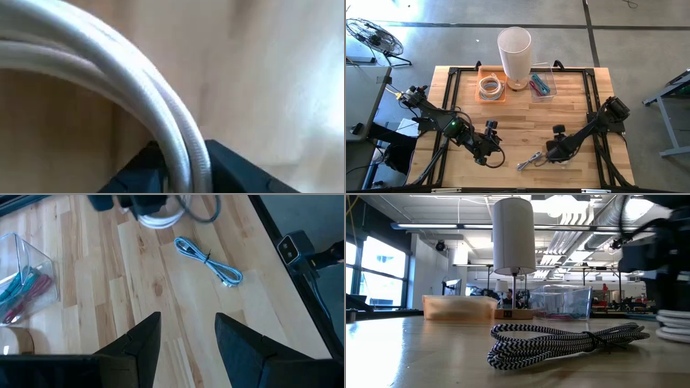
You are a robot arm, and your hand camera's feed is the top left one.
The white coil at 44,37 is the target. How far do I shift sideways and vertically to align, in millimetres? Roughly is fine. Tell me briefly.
Just 39mm to the left and 45mm up.
